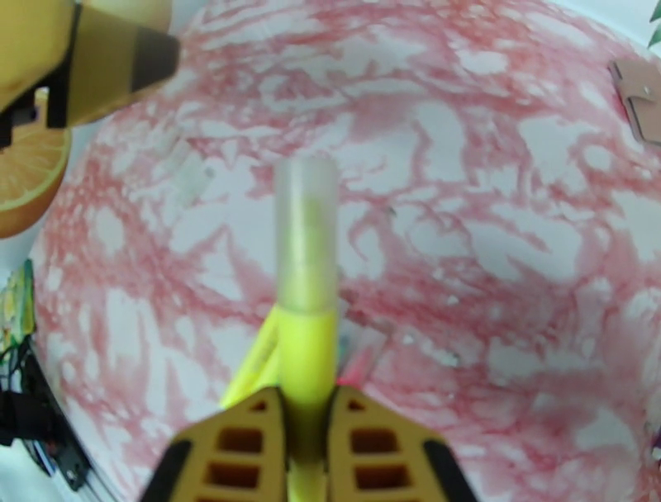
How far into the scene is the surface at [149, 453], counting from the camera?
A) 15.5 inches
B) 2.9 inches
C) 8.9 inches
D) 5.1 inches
C)
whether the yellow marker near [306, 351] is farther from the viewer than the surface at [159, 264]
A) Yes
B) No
B)
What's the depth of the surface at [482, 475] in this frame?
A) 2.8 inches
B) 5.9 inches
B)
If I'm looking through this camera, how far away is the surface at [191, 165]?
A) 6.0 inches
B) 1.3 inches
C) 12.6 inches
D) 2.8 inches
C)
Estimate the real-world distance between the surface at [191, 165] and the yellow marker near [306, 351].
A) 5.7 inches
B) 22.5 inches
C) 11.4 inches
C)
